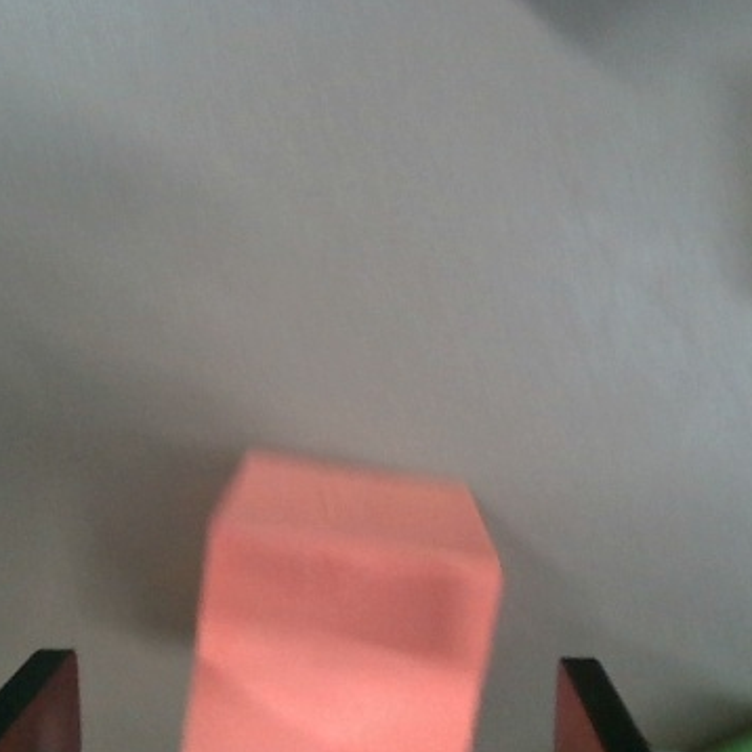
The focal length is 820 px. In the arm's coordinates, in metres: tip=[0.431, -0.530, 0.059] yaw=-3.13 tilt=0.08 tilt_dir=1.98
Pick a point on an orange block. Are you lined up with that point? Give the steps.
Orange block: pixel (337, 660)
Going straight down, the gripper lands at: (320, 679)
Gap right in the picture ~ 0.004 m
Gap up in the picture ~ 0.004 m
Picture right, in the arm's axes = (cos(yaw), sin(yaw)) = (cos(-3.13), sin(-3.13)) = (-1.000, -0.012)
Picture up, in the arm's axes = (-sin(yaw), cos(yaw)) = (0.012, -1.000)
Move = gap right * picture right + gap up * picture up = 0.004 * (-1.000, -0.012) + 0.004 * (0.012, -1.000) = (-0.004, -0.004) m
Target = tip + move = (0.431, -0.530) + (-0.004, -0.004) = (0.427, -0.534) m
Distance to move = sqrt((-0.004)**2 + (-0.004)**2) = 0.006 m
Lined up (within 0.02 m)? 0.006 < 0.02, so yes
